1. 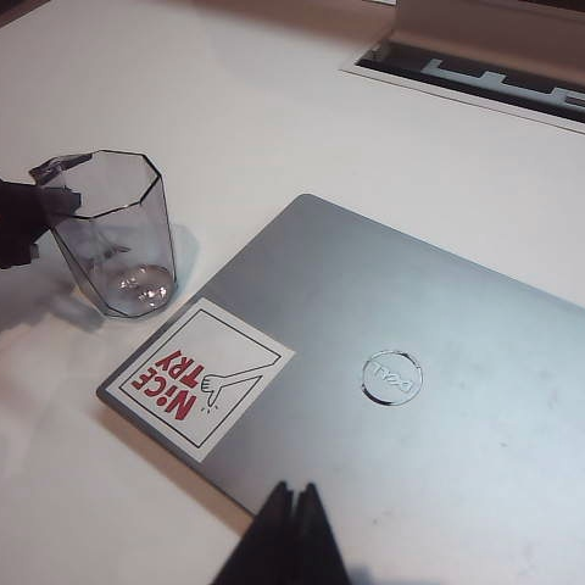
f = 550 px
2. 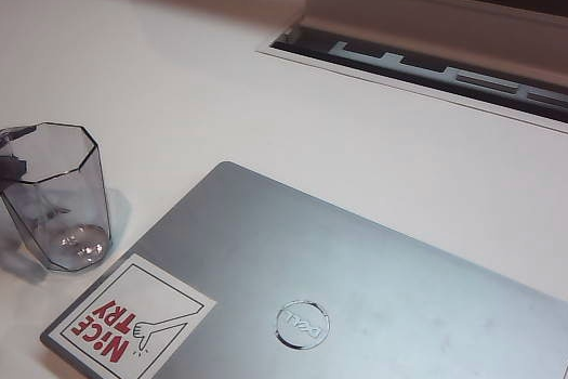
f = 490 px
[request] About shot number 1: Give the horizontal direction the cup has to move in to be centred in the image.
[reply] Right
